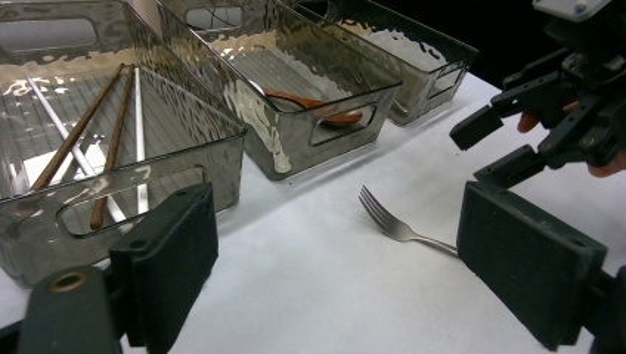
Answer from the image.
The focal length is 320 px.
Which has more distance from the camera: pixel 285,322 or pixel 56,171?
pixel 56,171

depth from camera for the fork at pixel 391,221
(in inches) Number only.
11.4

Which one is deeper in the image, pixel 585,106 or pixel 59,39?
pixel 59,39

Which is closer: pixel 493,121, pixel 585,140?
pixel 585,140

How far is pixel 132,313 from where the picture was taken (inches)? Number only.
2.5

